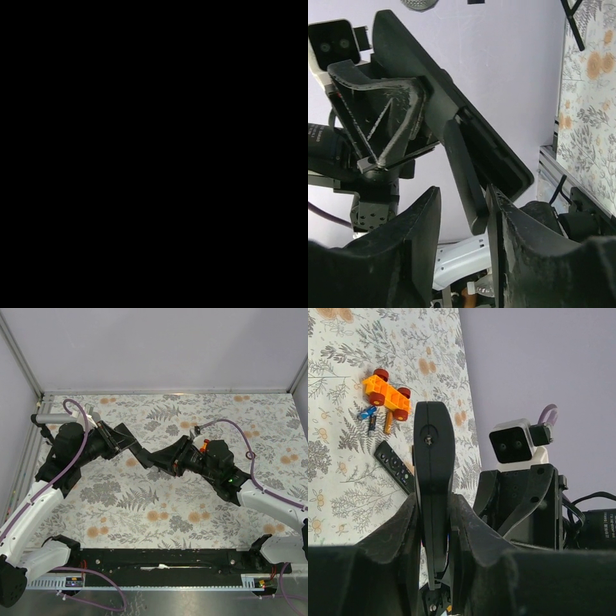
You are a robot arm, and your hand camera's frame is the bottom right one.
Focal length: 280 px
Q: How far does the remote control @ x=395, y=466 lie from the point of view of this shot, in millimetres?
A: Roughly 506 millimetres from the viewpoint.
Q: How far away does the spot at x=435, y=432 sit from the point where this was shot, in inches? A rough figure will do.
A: Roughly 4 inches from the viewpoint.
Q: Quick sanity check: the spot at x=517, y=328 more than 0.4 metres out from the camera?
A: yep
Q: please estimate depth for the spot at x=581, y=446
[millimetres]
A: The spot at x=581, y=446 sits about 773 millimetres away.
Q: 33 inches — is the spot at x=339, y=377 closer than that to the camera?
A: yep
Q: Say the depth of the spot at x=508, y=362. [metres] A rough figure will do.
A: It's 0.83 metres away.
